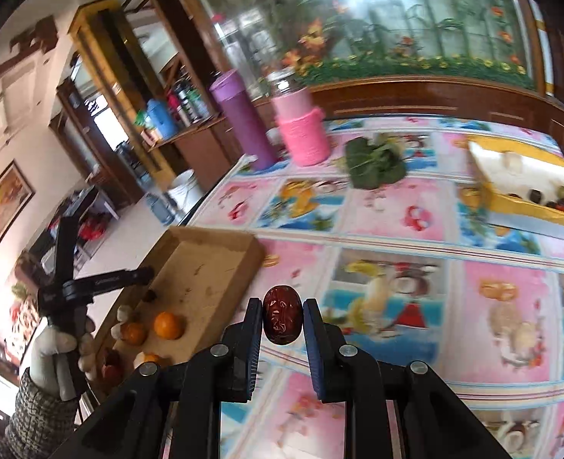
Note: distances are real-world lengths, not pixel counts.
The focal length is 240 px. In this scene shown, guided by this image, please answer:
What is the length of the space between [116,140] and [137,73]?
256.0 cm

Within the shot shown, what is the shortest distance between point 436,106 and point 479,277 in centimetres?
109.3

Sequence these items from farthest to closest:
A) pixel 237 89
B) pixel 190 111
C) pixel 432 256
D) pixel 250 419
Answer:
pixel 190 111 → pixel 237 89 → pixel 432 256 → pixel 250 419

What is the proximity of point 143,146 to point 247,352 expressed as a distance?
93.74 inches

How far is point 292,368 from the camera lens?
19.1cm

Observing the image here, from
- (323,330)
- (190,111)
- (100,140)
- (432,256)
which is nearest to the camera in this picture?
(323,330)

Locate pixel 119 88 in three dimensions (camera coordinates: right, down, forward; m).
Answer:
(-1.395, -1.255, 1.397)

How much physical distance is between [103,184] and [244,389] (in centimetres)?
428.5

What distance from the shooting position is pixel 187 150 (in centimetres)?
158.8

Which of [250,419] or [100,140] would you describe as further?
[100,140]

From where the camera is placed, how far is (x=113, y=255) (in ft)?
7.49

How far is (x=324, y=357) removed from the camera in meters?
0.07

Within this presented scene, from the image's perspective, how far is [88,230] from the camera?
2.97 meters

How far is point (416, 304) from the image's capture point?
0.19 meters

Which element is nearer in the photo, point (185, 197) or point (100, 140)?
point (185, 197)

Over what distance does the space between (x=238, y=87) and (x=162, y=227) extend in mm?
2173

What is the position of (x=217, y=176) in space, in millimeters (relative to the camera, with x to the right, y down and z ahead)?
(-477, -397, 1685)

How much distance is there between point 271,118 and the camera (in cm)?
133.0

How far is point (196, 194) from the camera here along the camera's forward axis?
1.90 m

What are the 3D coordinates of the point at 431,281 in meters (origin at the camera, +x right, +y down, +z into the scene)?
(0.151, 0.050, 0.199)

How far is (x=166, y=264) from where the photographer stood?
1.234ft

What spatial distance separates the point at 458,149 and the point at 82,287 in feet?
1.92

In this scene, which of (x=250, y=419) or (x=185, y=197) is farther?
(x=185, y=197)
